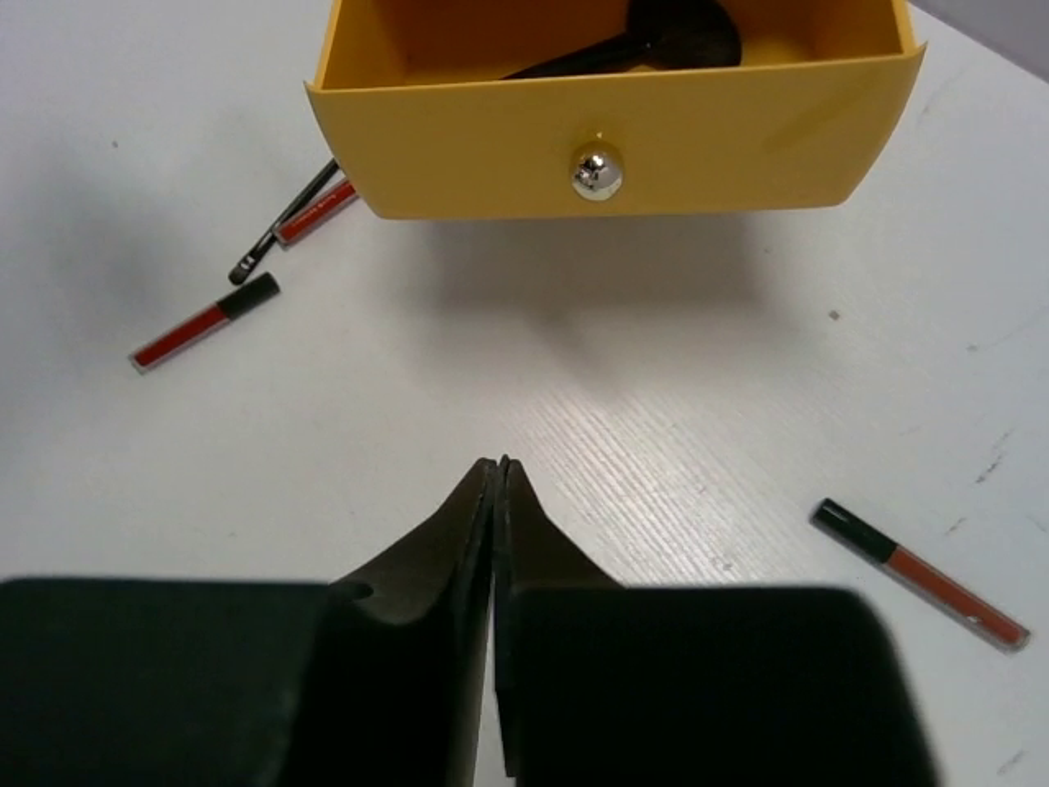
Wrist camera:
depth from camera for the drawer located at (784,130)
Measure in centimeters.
Somewhere near 24.1 cm.

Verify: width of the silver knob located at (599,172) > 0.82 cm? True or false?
True.

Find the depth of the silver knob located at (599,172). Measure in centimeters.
I'd estimate 25.3 cm.

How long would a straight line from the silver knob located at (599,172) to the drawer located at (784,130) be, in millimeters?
Close to 71 mm.

